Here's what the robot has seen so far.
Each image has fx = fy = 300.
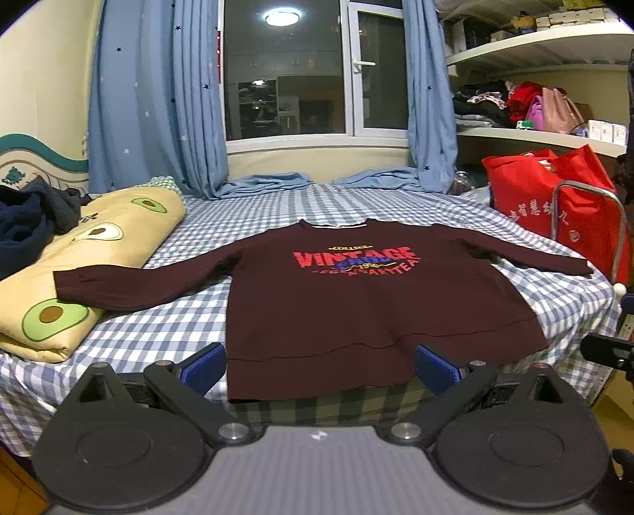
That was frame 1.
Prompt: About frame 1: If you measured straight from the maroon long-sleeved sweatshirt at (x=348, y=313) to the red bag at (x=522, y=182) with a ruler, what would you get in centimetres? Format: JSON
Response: {"estimate_cm": 81}

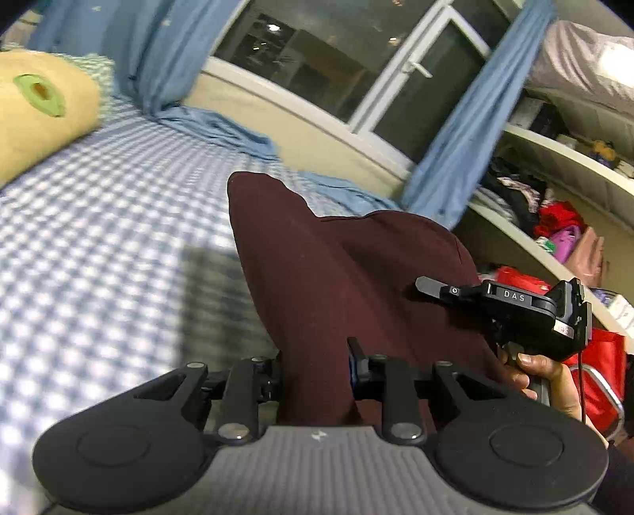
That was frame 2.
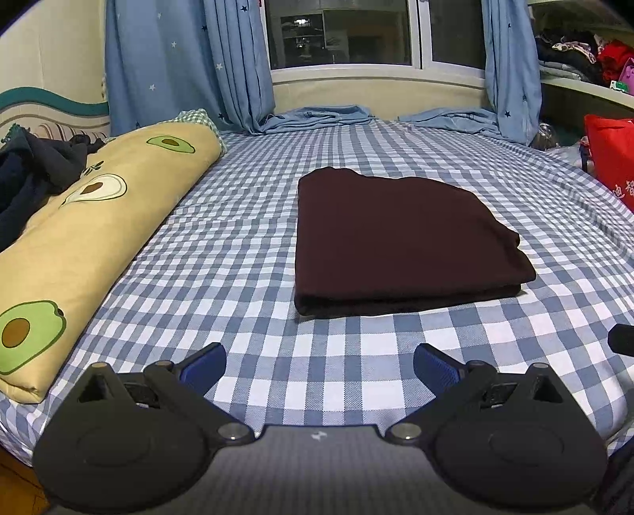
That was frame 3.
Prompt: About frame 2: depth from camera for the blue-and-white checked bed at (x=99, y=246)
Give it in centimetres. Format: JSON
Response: {"estimate_cm": 29}

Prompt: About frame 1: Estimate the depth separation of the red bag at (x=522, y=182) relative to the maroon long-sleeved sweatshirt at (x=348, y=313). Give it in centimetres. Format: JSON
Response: {"estimate_cm": 34}

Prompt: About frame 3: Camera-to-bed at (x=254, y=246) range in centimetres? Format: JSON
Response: {"estimate_cm": 40}

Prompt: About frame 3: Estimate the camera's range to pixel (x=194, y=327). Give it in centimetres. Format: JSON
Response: {"estimate_cm": 28}

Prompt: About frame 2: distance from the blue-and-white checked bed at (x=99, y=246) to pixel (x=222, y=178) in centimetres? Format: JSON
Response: {"estimate_cm": 46}

